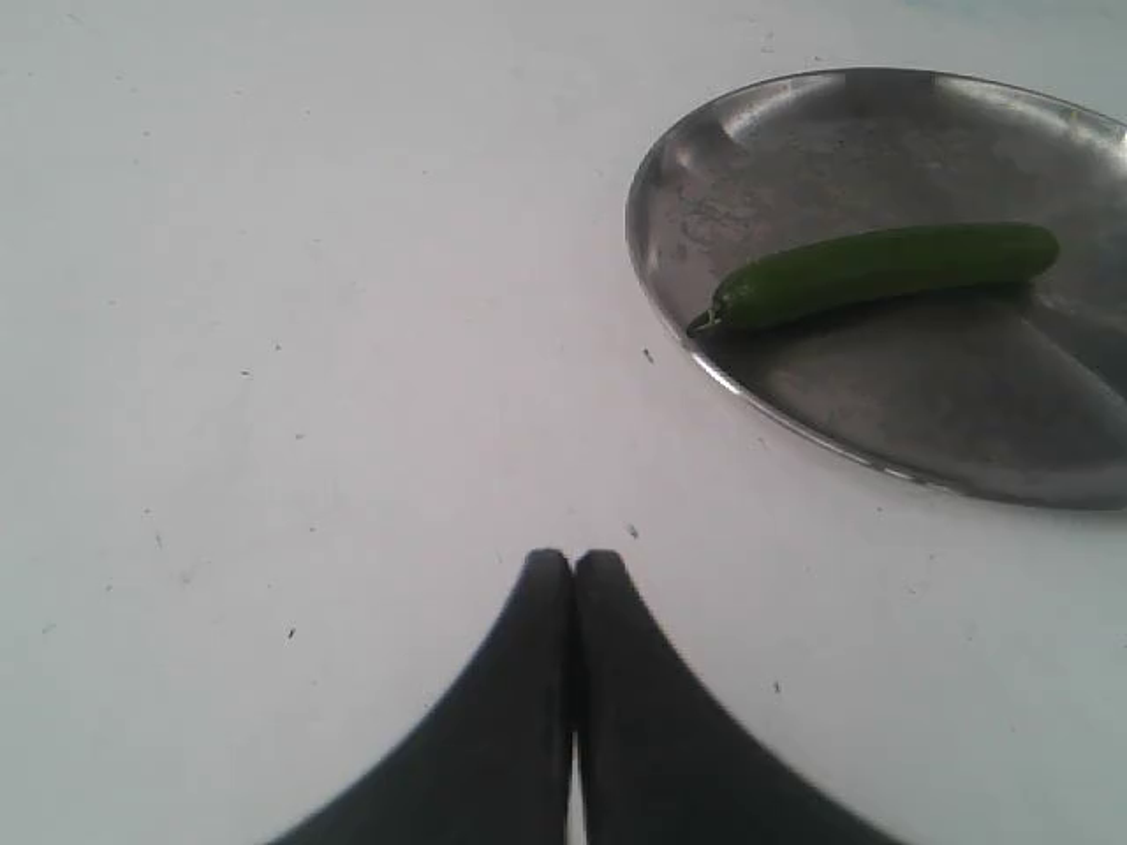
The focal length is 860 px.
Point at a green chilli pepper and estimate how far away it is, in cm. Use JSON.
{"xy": [881, 275], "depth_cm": 27.0}
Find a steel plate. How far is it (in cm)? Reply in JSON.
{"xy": [844, 125], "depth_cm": 36.6}
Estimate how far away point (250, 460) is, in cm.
23.0
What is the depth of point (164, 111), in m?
0.35
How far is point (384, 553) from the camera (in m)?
0.21
